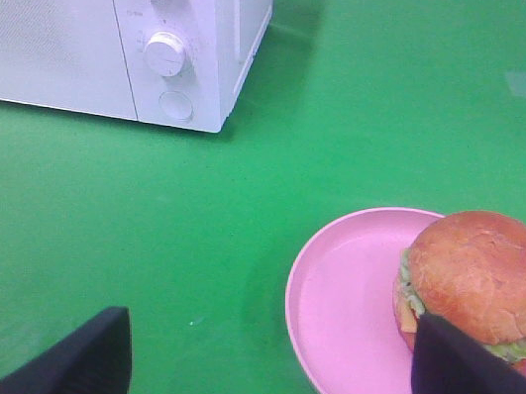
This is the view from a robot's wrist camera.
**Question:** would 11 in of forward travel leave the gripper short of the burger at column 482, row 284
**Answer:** no

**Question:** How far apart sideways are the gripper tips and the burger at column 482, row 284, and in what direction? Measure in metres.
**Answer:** right by 0.123 m

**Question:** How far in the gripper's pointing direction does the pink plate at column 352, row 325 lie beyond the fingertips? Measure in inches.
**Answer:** 8.9 in

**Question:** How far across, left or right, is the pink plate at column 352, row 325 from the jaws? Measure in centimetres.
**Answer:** right by 6.2 cm

